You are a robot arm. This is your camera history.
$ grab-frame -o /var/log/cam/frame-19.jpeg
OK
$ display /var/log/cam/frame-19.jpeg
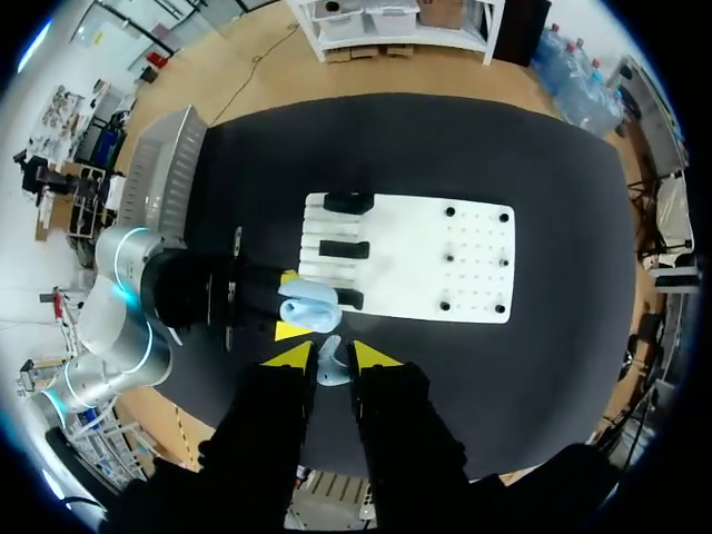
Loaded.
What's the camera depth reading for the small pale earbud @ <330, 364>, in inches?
4.0
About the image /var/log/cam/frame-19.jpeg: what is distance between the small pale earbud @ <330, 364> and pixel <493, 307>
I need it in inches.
10.1
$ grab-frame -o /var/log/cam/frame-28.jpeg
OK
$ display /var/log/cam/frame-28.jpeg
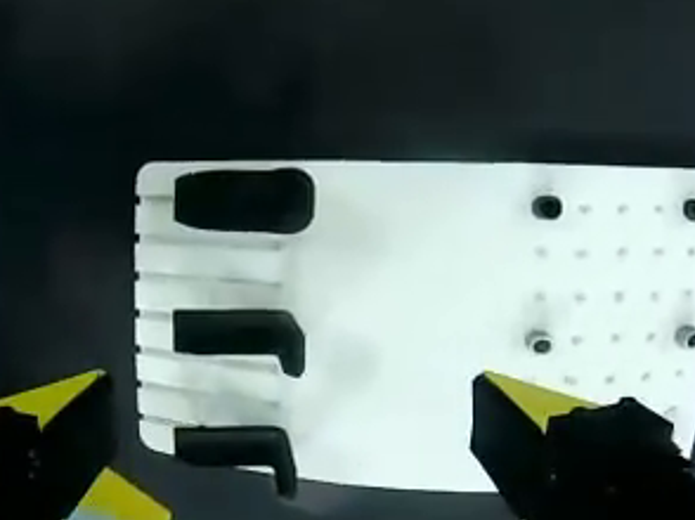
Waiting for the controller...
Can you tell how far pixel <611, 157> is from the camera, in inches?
8.2
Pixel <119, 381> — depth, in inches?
10.1
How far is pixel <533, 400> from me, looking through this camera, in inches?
3.5
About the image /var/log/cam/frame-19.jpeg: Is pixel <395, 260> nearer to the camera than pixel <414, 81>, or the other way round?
pixel <395, 260>
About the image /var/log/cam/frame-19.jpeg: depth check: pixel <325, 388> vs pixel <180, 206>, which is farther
pixel <180, 206>
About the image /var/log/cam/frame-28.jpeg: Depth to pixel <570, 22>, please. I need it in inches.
8.1
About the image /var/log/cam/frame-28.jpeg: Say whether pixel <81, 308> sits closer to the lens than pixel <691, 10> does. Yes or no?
no
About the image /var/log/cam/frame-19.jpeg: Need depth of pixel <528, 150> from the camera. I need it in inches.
9.9
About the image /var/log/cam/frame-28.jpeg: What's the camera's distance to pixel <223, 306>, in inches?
9.3
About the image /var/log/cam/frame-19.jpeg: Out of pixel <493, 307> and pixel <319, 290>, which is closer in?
pixel <319, 290>
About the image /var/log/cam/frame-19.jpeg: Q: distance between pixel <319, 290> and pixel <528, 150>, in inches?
14.7
